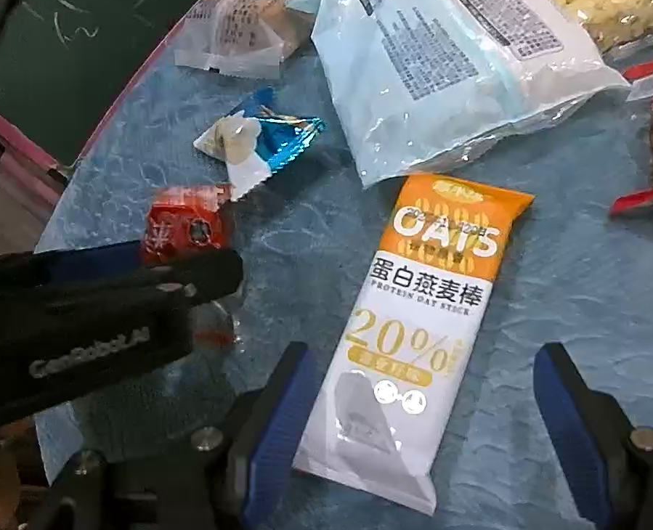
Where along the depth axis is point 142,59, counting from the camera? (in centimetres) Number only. 55.2
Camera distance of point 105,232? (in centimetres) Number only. 23.8
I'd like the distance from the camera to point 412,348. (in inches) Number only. 5.5
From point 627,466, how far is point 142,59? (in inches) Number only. 26.5
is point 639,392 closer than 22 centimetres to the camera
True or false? true
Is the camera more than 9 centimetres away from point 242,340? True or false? true
